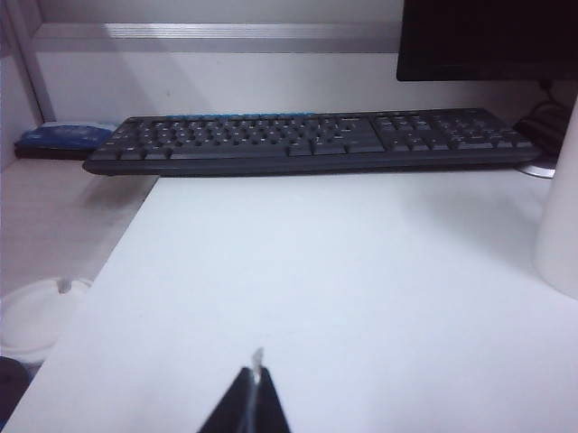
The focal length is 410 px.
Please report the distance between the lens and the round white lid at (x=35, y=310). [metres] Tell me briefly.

Around 0.316 m.

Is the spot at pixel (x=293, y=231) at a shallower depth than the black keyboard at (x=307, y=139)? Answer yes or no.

yes

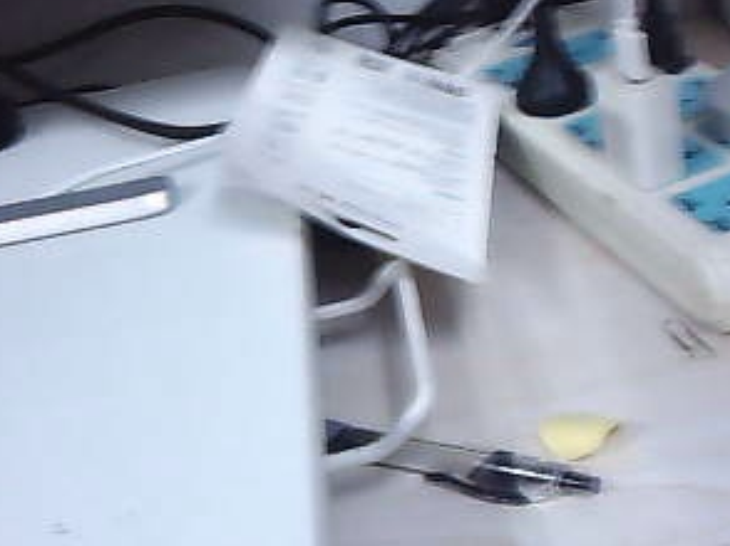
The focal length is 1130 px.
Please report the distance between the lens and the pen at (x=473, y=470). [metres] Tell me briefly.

Around 0.364 m.

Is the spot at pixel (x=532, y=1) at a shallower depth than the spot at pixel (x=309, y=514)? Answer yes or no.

no

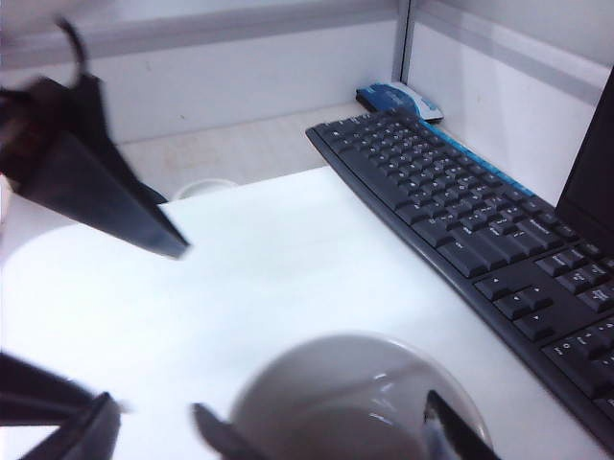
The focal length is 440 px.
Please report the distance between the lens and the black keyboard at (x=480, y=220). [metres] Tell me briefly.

Around 0.376 m.

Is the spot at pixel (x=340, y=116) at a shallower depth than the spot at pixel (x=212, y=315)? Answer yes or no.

no

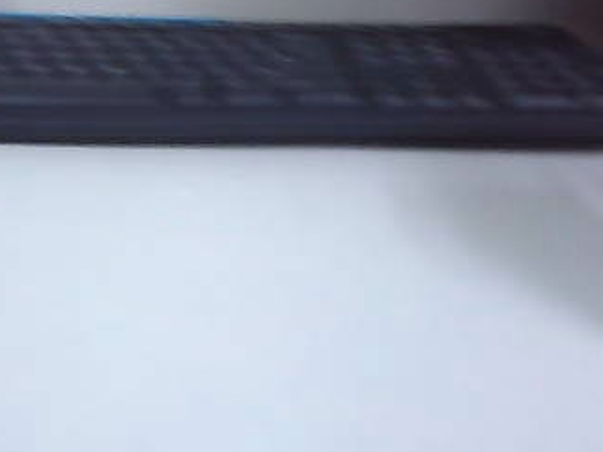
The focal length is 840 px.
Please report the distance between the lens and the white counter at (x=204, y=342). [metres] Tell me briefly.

Around 0.286 m.

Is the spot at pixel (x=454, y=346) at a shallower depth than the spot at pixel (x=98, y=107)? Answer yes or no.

yes

